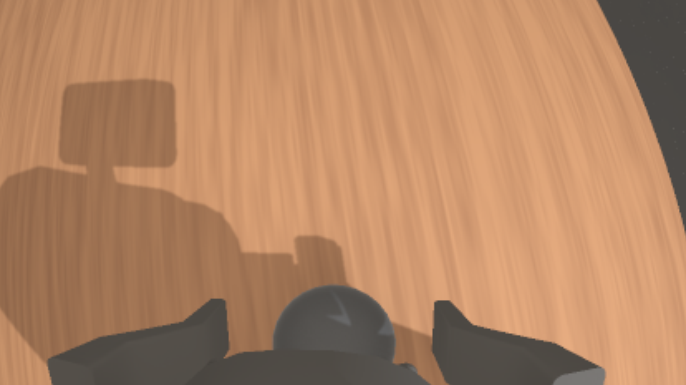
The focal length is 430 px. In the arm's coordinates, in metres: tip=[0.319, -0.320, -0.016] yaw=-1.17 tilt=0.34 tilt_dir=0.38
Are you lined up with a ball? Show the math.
Ball: pixel (335, 322)
Going straight down, the gripper lands at: (331, 326)
Gap right in the picture ≈ 0.001 m
Gap up in the picture ≈ 0.002 m
Picture right, in the arm's axes = (cos(yaw), sin(yaw)) = (cos(-1.17), sin(-1.17)) = (0.390, -0.921)
Picture up, in the arm's axes = (-sin(yaw), cos(yaw)) = (0.921, 0.390)
Move = gap right * picture right + gap up * picture up = 0.001 * (0.390, -0.921) + 0.002 * (0.921, 0.390) = (0.002, 0.000) m
Goal = tip + move = (0.319, -0.320) + (0.002, 0.000) = (0.321, -0.320) m
Length of the move = sqrt(0.002^2 + 0.000^2) = 0.002 m
Lined up (within 0.02 m)? 0.002 < 0.02, so yes
